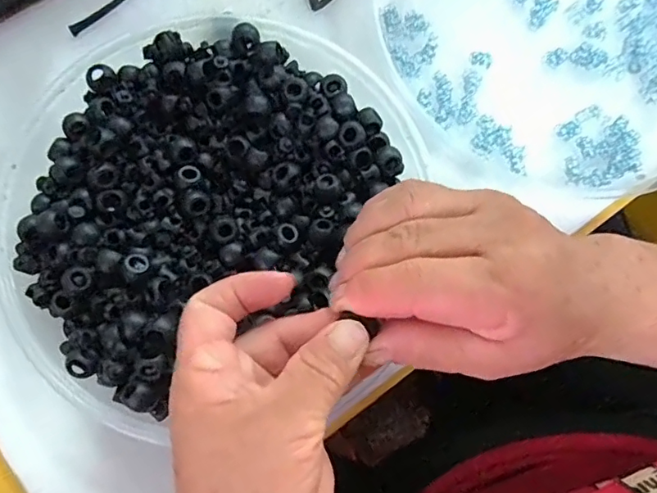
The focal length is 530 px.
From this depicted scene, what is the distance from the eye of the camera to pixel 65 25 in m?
0.347

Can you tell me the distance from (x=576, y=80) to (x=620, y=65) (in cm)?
3.3

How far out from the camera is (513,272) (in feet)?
0.601

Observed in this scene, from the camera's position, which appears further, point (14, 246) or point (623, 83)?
point (623, 83)

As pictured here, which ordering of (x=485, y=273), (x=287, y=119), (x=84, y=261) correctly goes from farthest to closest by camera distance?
(x=287, y=119) → (x=84, y=261) → (x=485, y=273)

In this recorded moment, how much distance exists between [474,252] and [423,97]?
0.588 ft

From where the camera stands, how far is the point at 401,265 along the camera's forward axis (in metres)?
0.195

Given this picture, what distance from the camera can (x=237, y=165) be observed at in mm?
302

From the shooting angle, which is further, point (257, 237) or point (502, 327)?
point (257, 237)

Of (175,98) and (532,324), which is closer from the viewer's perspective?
(532,324)

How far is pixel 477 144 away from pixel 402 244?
16.5 centimetres

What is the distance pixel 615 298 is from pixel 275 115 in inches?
7.54

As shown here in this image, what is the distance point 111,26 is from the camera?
34.5cm

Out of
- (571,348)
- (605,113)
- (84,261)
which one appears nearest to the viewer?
(571,348)

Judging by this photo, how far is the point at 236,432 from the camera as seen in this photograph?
177 mm

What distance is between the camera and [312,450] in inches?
6.97

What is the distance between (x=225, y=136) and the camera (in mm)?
300

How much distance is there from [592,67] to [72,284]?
0.348 m

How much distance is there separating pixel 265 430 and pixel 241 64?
0.208m

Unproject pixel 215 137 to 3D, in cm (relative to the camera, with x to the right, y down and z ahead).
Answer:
(-6.4, -6.1, 30.0)

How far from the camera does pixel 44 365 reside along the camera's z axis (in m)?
0.258

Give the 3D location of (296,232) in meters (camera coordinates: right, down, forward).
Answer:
(-0.017, -0.007, 0.286)

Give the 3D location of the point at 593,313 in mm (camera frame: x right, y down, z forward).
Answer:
(99, 25, 201)
